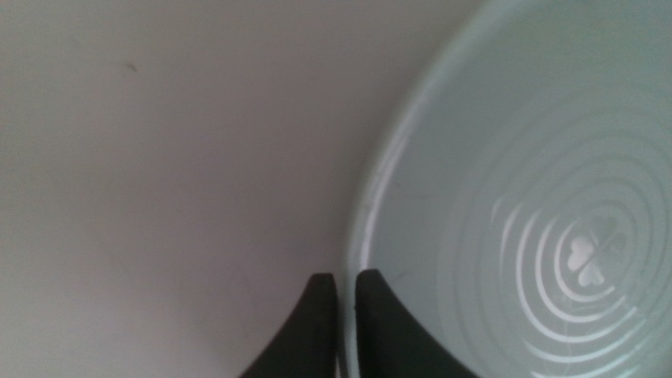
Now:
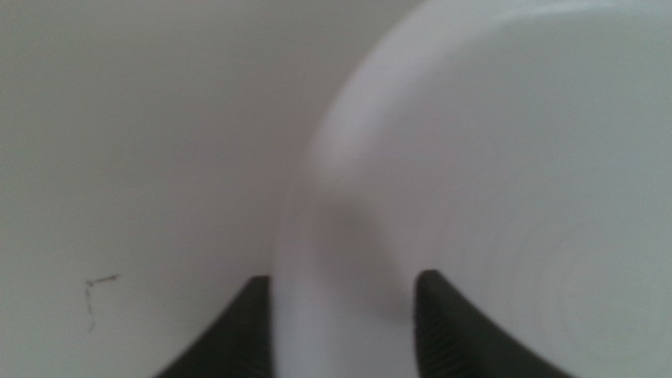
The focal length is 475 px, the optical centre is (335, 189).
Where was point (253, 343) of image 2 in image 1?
on the gripper
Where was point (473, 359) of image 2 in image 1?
on the gripper
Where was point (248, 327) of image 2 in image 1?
on the gripper
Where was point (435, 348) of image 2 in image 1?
on the gripper
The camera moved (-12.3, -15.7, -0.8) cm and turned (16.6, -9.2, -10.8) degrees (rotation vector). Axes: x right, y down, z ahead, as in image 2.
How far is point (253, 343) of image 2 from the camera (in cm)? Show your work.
Match in image 1: it moves with the camera, so can't triangulate
Estimated depth ≈ 8.9 cm
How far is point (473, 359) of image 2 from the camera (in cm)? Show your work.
Match in image 1: it moves with the camera, so can't triangulate
Estimated depth ≈ 7.8 cm
